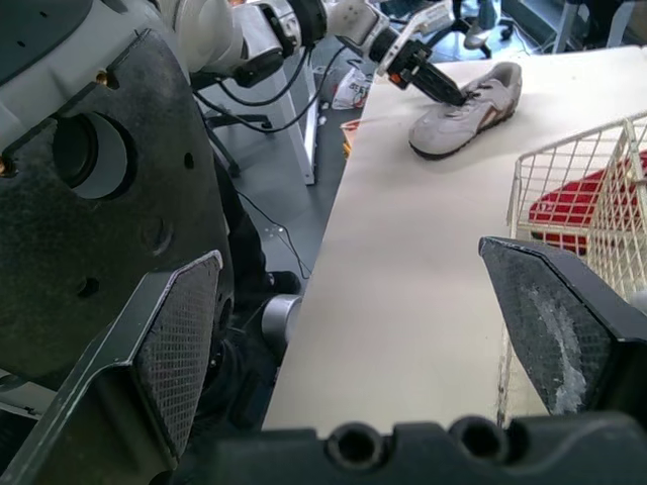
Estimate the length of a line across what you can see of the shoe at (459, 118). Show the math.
Physical size ≈ 15.9 cm
Edge pixels: (414, 148), (521, 79)
Size in the image = √((521 − 414)² + (148 − 79)²) = 127 px
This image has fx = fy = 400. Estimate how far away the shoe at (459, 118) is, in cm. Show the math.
Distance = focal length × physical size ÷ size in the image = 400 × 15.9 ÷ 127 = 50.1 cm
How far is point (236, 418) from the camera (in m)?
0.36
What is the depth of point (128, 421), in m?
0.06
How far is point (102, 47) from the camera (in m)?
0.18
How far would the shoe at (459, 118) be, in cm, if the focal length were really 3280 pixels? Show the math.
Distance = focal length × physical size ÷ size in the image = 3280 × 15.9 ÷ 127 = 410.6 cm
